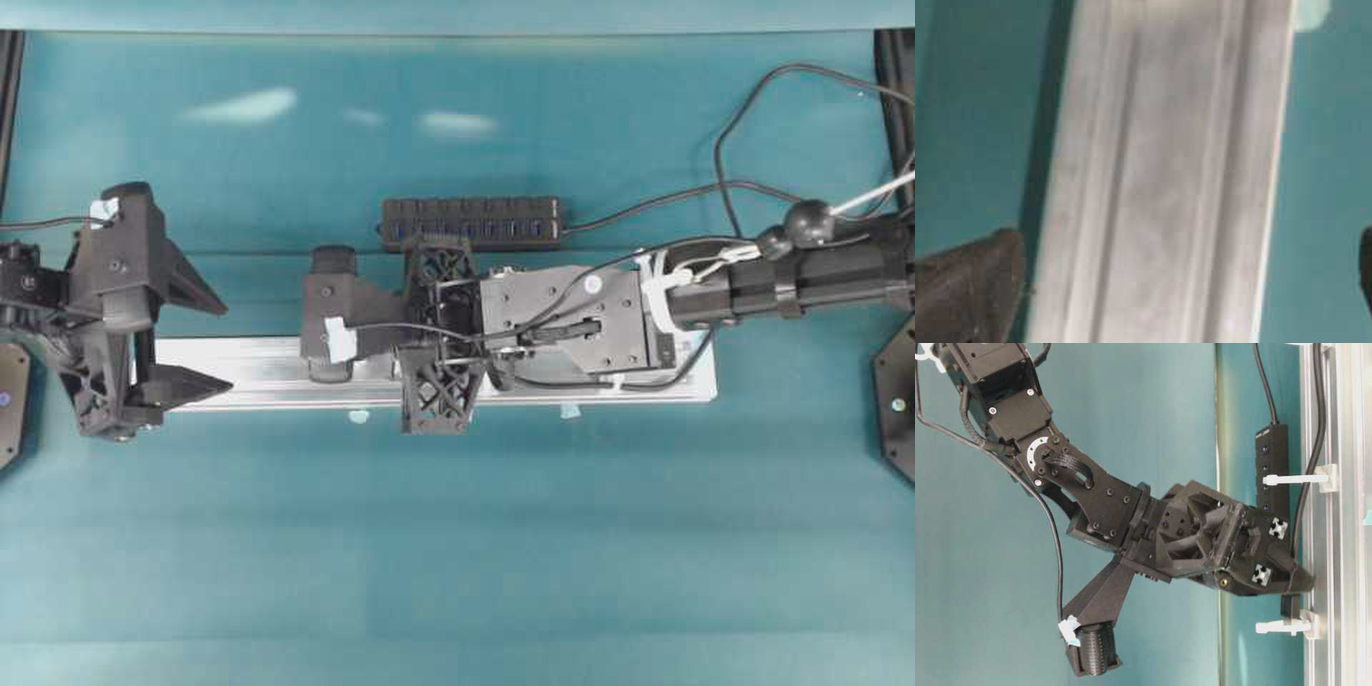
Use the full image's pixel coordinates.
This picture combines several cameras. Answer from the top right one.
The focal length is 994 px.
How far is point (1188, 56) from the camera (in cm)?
26.7
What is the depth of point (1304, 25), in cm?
29.7
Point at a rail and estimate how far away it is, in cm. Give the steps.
Position in the image: (1160, 303)
Opposite edges: (1049, 173), (1274, 200)
Apparent span = √((1274 - 1049)² + (200 - 173)²) = 227 px
Real span ≈ 5.9 cm
Distance = focal length × real span / apparent span = 994 × 5.9 / 227 = 25.8 cm
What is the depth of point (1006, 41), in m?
0.290
